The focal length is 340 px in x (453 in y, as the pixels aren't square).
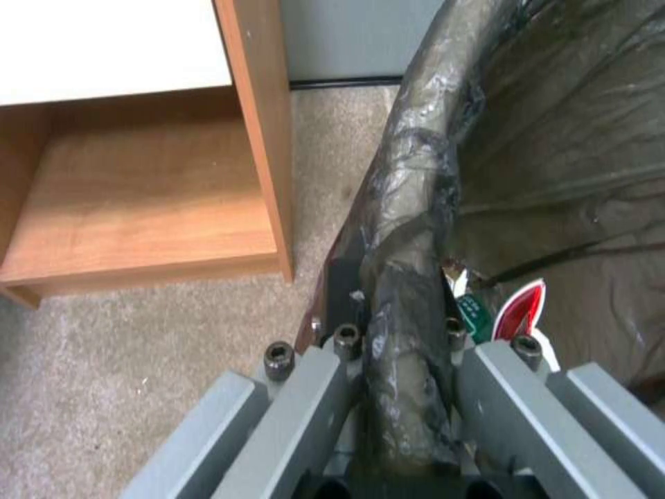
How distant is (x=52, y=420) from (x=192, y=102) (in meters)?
0.394

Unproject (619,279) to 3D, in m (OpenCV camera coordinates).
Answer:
(0.221, 0.015, 0.257)

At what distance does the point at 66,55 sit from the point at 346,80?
0.501 m

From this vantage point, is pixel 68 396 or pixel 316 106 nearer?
pixel 68 396

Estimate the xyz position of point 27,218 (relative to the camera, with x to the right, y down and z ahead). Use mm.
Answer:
(-431, -37, 472)

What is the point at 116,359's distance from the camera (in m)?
0.466

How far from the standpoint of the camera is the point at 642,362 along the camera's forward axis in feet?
0.823

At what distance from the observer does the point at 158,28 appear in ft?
0.762

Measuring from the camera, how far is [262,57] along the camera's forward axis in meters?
0.352

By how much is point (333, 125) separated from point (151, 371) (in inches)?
16.75

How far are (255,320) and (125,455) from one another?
20.1 cm

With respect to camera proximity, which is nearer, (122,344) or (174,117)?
(122,344)

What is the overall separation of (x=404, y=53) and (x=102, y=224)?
1.786 feet

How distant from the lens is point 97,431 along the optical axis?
430mm

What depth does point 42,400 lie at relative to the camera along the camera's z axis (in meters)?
0.445

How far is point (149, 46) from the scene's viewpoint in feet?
0.786

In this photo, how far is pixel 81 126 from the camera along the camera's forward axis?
1.762ft

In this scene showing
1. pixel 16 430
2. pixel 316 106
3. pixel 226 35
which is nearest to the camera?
pixel 226 35

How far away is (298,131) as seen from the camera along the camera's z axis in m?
0.624

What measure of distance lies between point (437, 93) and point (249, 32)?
23.0 centimetres

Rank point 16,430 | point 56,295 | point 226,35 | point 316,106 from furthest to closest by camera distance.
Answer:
1. point 316,106
2. point 56,295
3. point 16,430
4. point 226,35

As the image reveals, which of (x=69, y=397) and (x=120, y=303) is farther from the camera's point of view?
(x=120, y=303)

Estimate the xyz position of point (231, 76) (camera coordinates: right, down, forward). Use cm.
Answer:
(-8.0, -10.5, 26.8)
